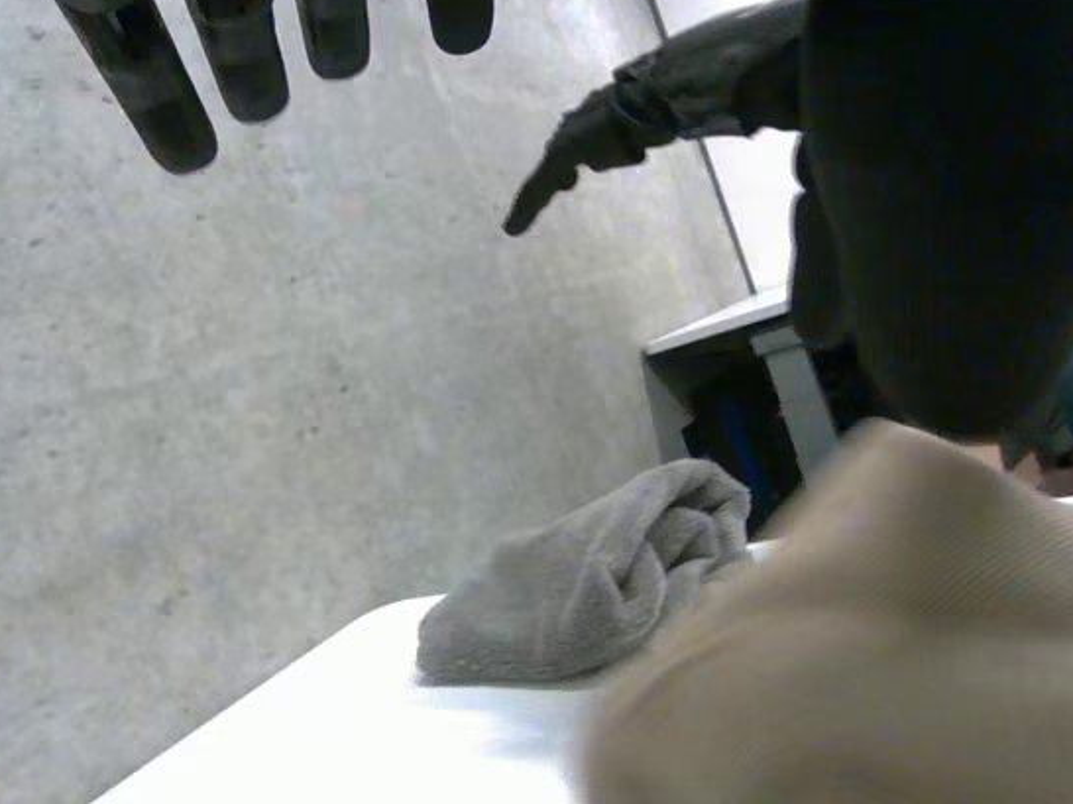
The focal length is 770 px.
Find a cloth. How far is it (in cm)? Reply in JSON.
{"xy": [568, 596], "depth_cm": 47.3}
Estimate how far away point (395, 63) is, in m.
1.23
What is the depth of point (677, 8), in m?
2.50
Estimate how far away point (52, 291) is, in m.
0.67
